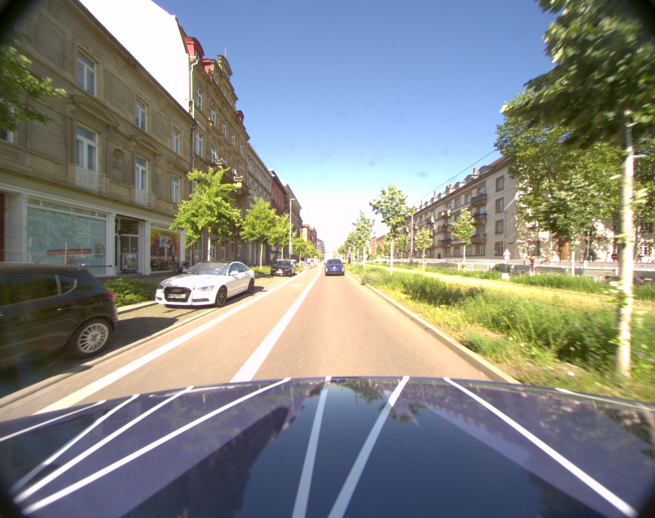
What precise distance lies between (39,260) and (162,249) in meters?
6.57

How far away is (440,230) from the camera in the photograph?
52849 millimetres

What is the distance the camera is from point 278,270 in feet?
64.6

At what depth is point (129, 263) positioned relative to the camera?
1375 centimetres

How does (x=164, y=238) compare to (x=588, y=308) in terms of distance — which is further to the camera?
(x=164, y=238)

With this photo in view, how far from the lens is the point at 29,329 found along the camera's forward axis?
2.91 meters

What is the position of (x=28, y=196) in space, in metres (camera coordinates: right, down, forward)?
(-11.25, -2.43, 8.61)

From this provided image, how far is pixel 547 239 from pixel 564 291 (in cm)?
2643

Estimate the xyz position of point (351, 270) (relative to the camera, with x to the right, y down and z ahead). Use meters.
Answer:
(2.54, 1.01, 25.51)

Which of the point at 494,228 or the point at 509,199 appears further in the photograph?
the point at 494,228

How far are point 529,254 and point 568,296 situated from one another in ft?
84.1

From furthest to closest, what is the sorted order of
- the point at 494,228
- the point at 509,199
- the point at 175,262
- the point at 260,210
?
1. the point at 494,228
2. the point at 509,199
3. the point at 260,210
4. the point at 175,262

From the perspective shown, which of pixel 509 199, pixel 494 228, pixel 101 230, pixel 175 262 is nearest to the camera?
pixel 101 230

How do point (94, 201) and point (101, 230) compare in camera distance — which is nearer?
point (94, 201)

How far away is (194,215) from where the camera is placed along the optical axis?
38.6 ft

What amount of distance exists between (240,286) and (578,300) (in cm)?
1318

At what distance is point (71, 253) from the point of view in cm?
1033

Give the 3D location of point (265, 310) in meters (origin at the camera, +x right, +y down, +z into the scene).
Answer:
(-2.08, 1.61, 7.54)

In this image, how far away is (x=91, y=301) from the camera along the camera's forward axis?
3.74m

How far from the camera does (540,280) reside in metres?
12.8

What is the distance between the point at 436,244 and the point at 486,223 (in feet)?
57.6

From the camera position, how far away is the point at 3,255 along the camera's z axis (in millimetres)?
8422

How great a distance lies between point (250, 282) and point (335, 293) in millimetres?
3996
